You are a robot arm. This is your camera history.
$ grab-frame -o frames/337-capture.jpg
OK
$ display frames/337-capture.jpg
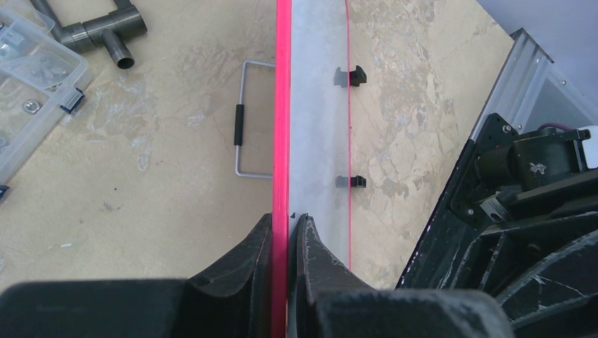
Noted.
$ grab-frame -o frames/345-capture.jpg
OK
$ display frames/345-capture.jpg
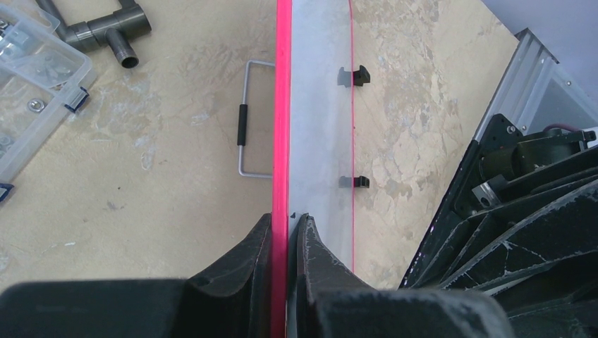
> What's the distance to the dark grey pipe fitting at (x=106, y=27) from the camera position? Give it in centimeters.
Roughly 32.7 cm.
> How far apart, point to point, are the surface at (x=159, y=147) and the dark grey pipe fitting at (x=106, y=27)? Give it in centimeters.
Roughly 14.0 cm.
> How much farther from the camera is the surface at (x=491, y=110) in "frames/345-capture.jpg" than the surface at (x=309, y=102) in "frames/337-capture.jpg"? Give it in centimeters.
37.1 cm.
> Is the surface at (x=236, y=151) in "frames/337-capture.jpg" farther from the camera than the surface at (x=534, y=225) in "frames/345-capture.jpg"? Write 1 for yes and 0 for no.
1
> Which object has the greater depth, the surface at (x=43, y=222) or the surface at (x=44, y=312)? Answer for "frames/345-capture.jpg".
The surface at (x=43, y=222).
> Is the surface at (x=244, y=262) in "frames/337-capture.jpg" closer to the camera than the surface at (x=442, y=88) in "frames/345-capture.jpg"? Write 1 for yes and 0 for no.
1
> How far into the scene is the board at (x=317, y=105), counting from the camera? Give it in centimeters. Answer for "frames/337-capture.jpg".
Roughly 17.6 cm.
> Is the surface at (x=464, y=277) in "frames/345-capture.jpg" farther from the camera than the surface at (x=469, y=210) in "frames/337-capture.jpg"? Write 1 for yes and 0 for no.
0
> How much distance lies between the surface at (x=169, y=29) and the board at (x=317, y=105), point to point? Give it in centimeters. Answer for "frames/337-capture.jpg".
Roughly 29.4 cm.
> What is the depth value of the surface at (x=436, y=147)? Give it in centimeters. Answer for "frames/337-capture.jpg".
Roughly 48.6 cm.
